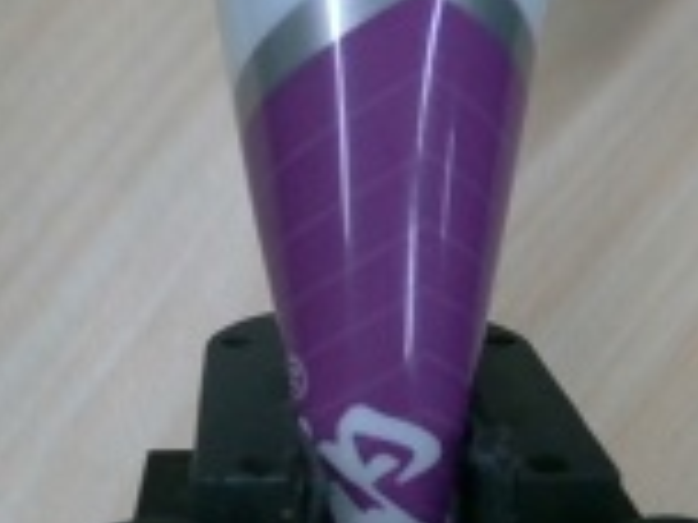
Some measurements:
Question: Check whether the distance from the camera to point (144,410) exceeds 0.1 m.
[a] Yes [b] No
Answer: [a]

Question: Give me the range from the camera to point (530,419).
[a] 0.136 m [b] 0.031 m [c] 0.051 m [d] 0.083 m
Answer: [d]

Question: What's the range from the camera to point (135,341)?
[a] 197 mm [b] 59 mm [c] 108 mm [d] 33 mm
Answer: [a]

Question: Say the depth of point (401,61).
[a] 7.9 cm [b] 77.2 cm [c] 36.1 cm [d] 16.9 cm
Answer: [a]

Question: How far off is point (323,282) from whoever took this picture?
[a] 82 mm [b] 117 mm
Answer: [a]

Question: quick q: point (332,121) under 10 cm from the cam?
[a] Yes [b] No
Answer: [a]

